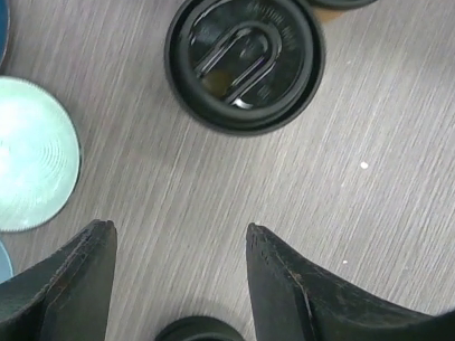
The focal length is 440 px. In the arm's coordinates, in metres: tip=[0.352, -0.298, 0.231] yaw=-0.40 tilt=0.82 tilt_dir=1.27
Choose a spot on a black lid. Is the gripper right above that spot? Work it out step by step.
Black lid: pixel (244, 44)
Spot straight below the gripper: (208, 180)
Error right in the picture ≈ 0.025 m
Error up in the picture ≈ 0.082 m
Picture right, in the arm's axes = (cos(yaw), sin(yaw)) = (cos(-0.40), sin(-0.40)) = (0.921, -0.389)
Picture up, in the arm's axes = (-sin(yaw), cos(yaw)) = (0.389, 0.921)
Move = error right * picture right + error up * picture up = 0.025 * (0.921, -0.389) + 0.082 * (0.389, 0.921) = (0.055, 0.066) m
Target = tip + move = (0.352, -0.298) + (0.055, 0.066) = (0.407, -0.232) m
Distance to move = sqrt(0.055^2 + 0.066^2) = 0.086 m
Lined up (within 0.02 m)? 0.086 >= 0.02, so no
